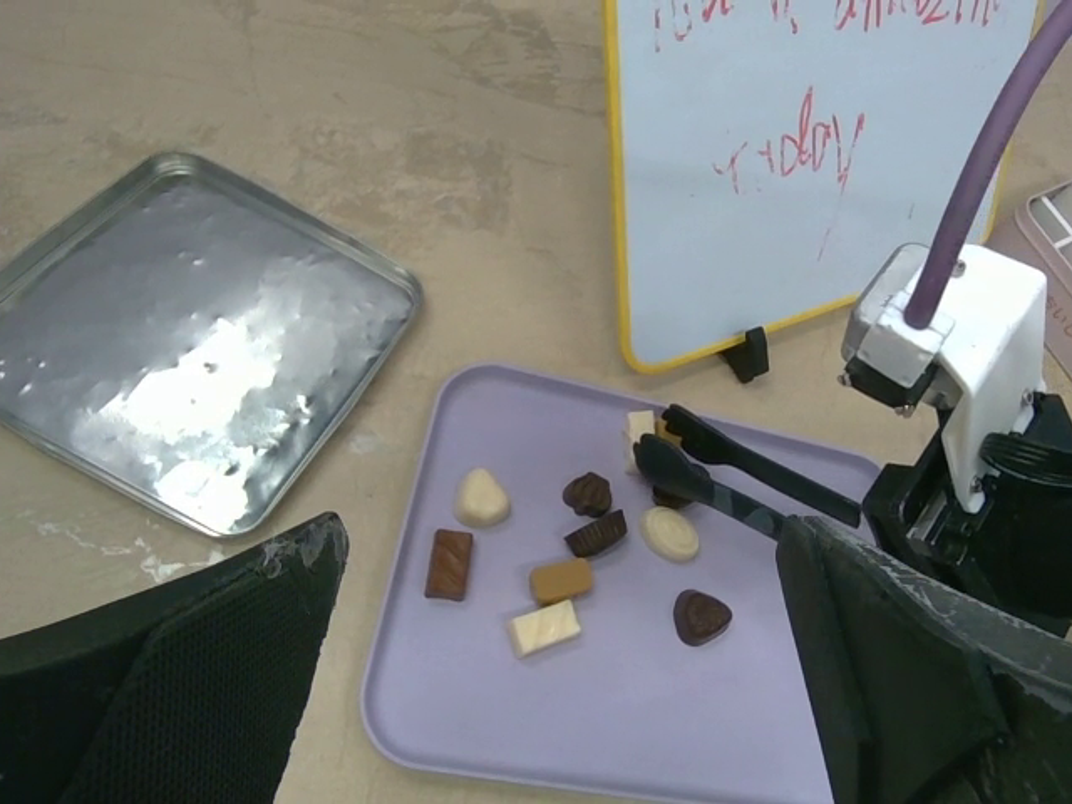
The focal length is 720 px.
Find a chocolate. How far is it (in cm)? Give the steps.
Location: (597, 536)
Endpoints: (571, 551), (625, 523)
Span in pixels = √((625 - 571)² + (551 - 523)²) = 61 px
Actual span ≈ 3.3 cm
Distance = focal length · actual span / span in pixels = 720 · 3.3 / 61 = 39.0 cm
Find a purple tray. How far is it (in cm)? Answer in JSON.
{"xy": [637, 716], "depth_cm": 38.1}
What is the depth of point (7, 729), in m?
0.064
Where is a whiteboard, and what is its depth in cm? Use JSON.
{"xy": [799, 108], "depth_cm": 41.5}
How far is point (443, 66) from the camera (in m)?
0.531
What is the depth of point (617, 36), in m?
0.338
